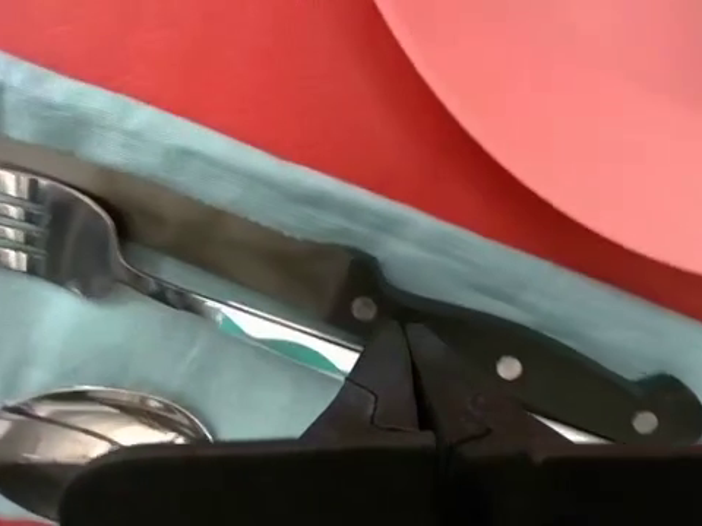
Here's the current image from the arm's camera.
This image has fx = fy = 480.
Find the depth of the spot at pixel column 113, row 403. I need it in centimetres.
12.6

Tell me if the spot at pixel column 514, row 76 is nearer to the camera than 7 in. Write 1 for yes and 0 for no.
1

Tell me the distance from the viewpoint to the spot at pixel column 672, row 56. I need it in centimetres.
11.6

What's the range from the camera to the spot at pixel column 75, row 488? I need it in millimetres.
36

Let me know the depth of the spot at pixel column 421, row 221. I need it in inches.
4.8

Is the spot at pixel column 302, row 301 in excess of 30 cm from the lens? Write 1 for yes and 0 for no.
0

